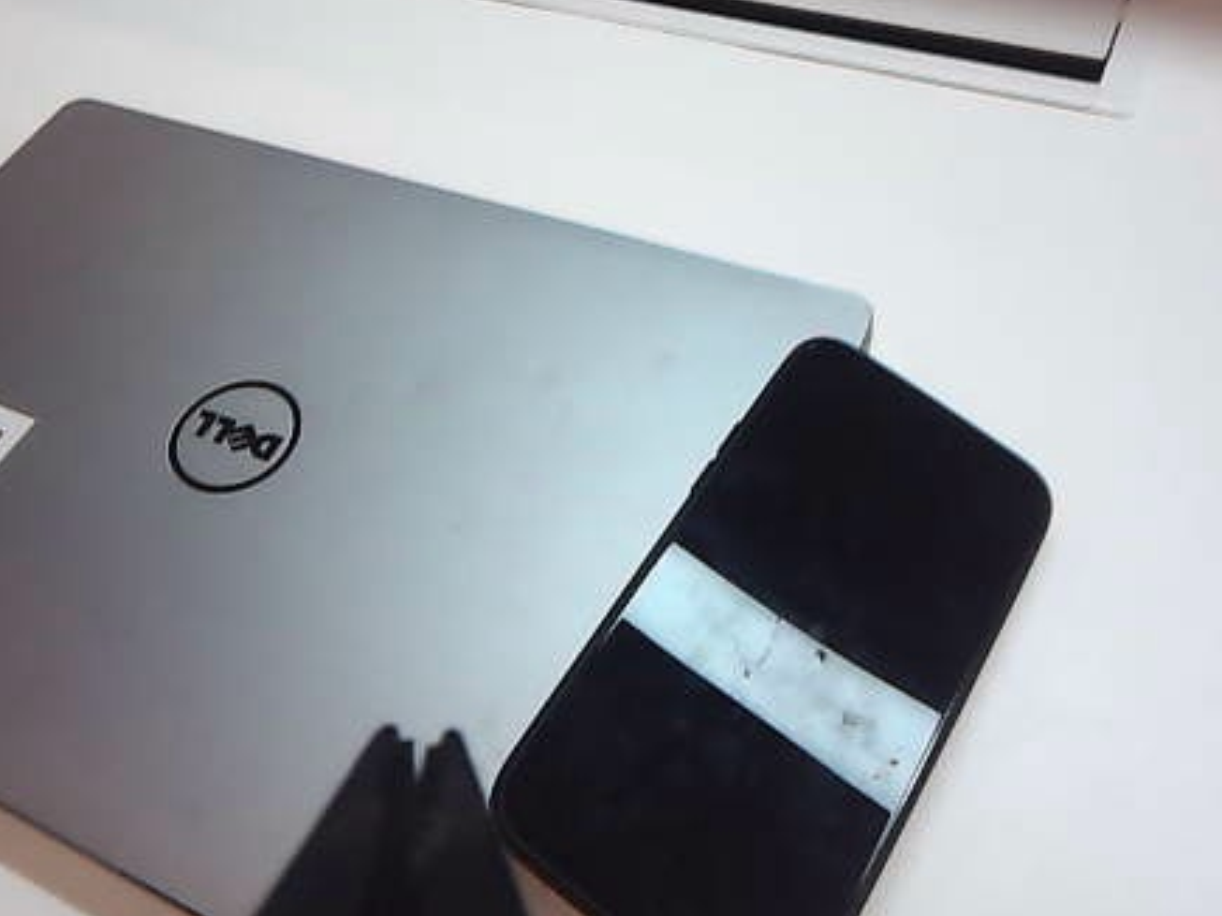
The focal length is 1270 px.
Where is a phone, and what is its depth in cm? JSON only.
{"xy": [796, 644], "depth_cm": 30.8}
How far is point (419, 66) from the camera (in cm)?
52.3
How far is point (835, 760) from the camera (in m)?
0.291
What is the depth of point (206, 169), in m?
0.465
